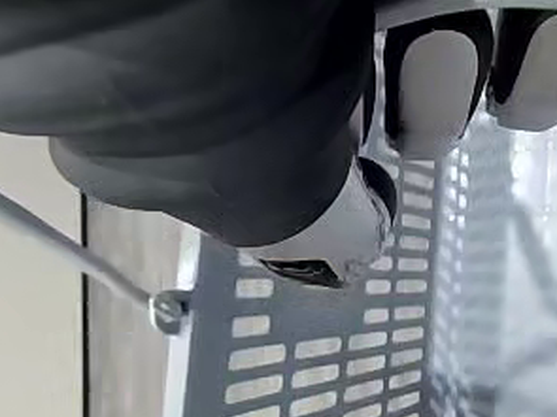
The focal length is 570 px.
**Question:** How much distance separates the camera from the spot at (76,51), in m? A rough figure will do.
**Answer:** Close to 0.06 m.

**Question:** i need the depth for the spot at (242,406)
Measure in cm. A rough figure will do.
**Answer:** 26 cm, roughly.

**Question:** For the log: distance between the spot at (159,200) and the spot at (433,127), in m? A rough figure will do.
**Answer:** Close to 0.05 m.

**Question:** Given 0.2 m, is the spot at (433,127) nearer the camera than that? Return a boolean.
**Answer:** True

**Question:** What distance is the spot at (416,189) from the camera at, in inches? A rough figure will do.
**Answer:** About 14 in from the camera.

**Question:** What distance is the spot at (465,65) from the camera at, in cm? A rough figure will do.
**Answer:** 9 cm, roughly.

